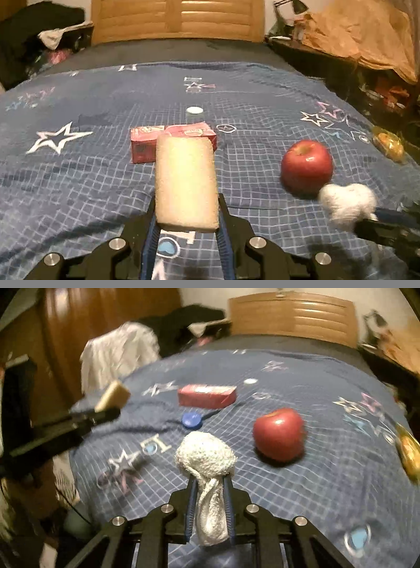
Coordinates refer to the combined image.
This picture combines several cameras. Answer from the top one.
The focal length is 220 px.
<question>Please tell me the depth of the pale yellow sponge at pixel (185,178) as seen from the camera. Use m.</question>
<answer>0.112</answer>
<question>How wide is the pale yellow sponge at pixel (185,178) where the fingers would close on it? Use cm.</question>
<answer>3.2</answer>
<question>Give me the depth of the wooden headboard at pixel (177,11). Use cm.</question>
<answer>155.9</answer>
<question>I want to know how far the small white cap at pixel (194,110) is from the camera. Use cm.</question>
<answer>50.3</answer>
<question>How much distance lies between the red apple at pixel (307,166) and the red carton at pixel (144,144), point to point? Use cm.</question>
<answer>22.7</answer>
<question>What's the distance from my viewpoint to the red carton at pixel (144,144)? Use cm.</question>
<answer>31.5</answer>
